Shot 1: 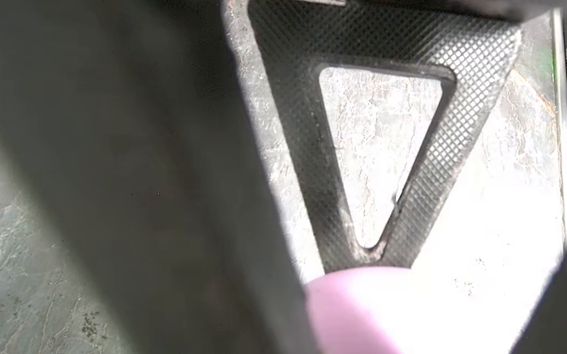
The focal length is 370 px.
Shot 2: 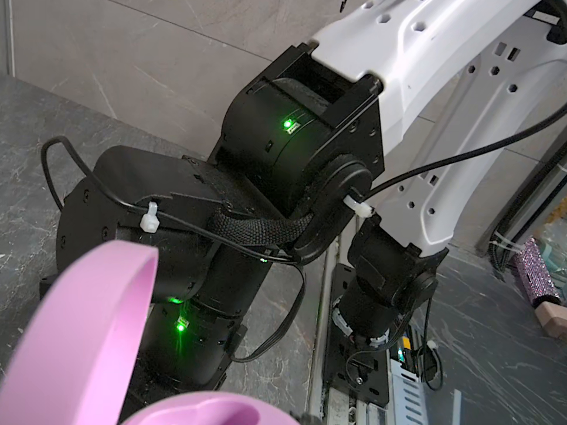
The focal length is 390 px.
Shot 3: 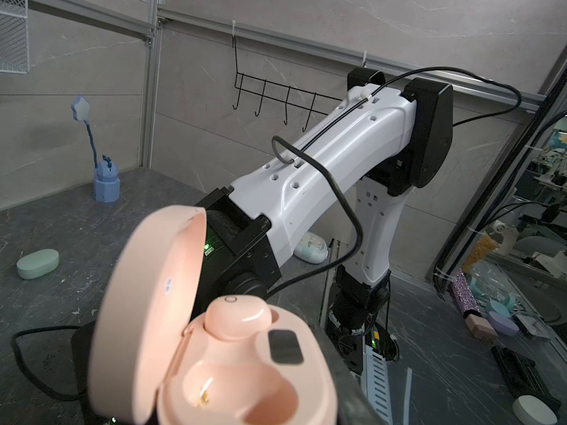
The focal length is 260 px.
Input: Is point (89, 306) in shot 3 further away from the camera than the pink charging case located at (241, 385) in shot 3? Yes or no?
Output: yes
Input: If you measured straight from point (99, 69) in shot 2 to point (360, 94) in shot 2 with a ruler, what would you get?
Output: 71.4 cm
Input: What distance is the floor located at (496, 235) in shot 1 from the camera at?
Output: That's 27.9 cm.
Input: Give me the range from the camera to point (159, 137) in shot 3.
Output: Somewhere near 89.2 cm.
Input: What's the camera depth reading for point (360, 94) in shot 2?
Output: The depth is 20.1 cm.
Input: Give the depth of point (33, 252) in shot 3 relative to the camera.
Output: Depth: 44.6 cm.
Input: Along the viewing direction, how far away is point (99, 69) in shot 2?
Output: Looks like 74.5 cm.
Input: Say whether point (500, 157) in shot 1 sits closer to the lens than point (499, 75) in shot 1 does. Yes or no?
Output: no
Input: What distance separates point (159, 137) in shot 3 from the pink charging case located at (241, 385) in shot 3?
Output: Approximately 98.6 cm.
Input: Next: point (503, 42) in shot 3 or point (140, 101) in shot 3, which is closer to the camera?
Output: Point (503, 42) in shot 3 is closer to the camera.
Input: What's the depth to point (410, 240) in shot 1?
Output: Maybe 9.6 cm.
